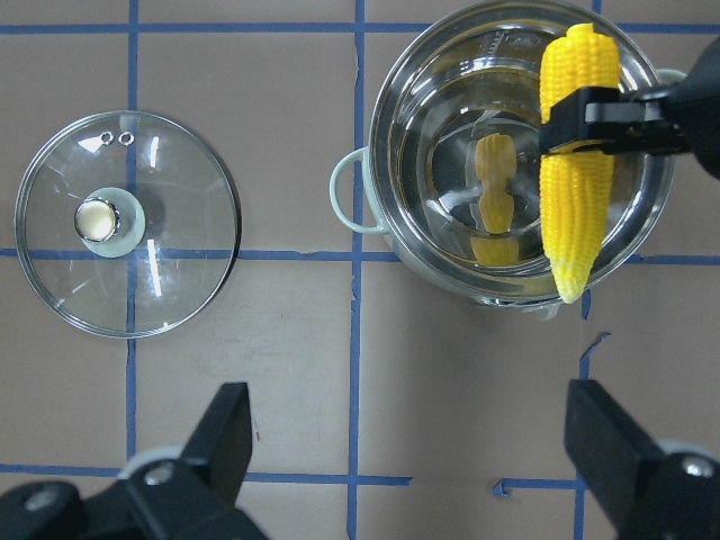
**Question:** how far is the corn at [583, 59] away from the gripper tips
**Answer:** 258 mm

**Question:** how far is the pot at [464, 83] away from the gripper tips
**Answer:** 385 mm

